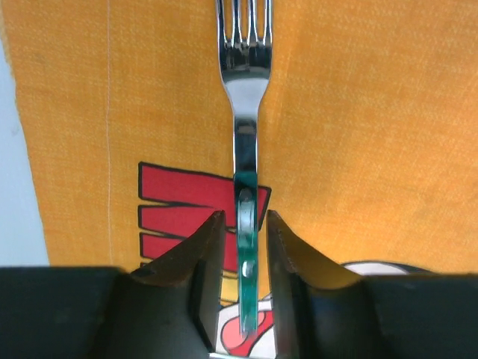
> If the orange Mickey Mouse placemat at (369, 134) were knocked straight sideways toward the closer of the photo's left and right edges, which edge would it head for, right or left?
right
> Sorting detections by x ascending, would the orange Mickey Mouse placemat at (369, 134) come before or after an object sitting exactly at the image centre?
after
